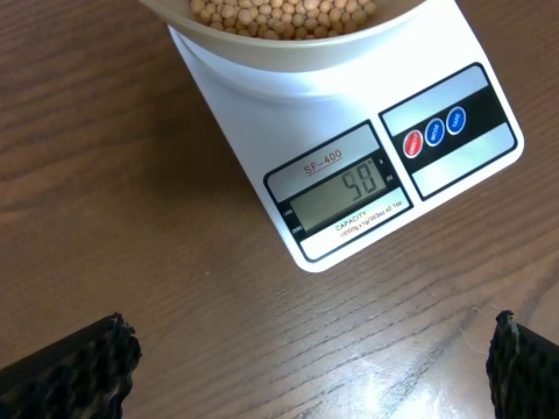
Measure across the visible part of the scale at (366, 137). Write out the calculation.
Real size ~ 15.3 cm
Edges: (237, 155), (470, 28)
Apparent size = sqrt((470 - 237)**2 + (155 - 28)**2) = 265 px
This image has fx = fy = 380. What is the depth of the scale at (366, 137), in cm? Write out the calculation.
Depth = focal length * real size / apparent size = 380 * 15.3 / 265 = 21.9 cm
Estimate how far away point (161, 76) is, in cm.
21.4
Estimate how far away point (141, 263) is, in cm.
21.3
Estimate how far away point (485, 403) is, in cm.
22.0
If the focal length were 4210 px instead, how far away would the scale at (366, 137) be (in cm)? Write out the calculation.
Depth = focal length * real size / apparent size = 4210 * 15.3 / 265 = 243.1 cm
